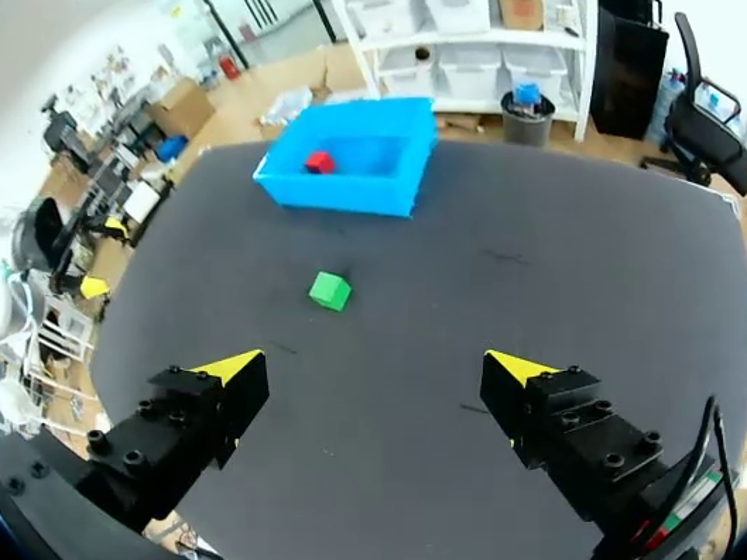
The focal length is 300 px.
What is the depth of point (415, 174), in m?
0.35
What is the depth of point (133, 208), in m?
2.01
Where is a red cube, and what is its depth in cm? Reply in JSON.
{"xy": [321, 162], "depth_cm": 41.5}
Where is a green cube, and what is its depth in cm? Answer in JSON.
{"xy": [329, 289], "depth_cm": 30.6}
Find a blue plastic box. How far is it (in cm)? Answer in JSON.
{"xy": [380, 141], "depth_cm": 44.6}
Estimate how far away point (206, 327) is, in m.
0.36
